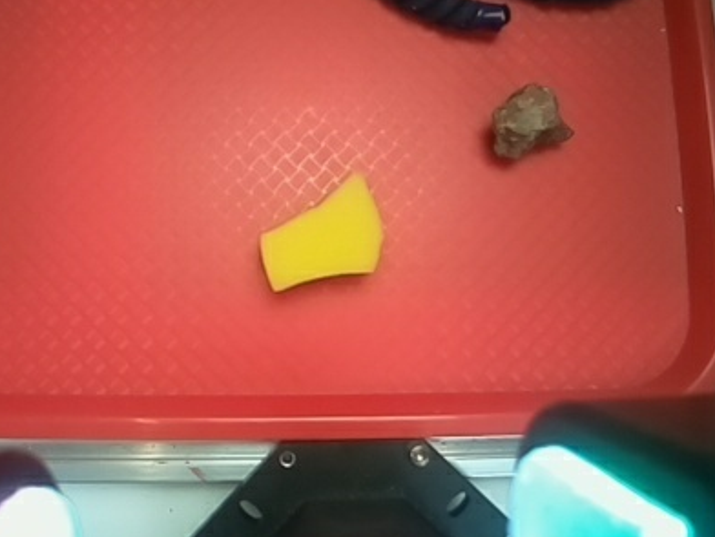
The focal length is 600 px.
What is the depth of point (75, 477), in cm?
28.8
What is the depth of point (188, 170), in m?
0.296
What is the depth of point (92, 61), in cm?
30.0
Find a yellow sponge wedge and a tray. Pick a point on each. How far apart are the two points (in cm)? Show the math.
Yellow sponge wedge: at (321, 240), depth ≈ 26.8 cm
Tray: at (112, 198), depth ≈ 29.5 cm
Gap across the image ≈ 10.5 cm
Depth gap = 29.5 - 26.8 = 2.7 cm
Total distance = √(gap across the image² + depth gap²) = √(10.5² + 2.7²) = 10.8 cm
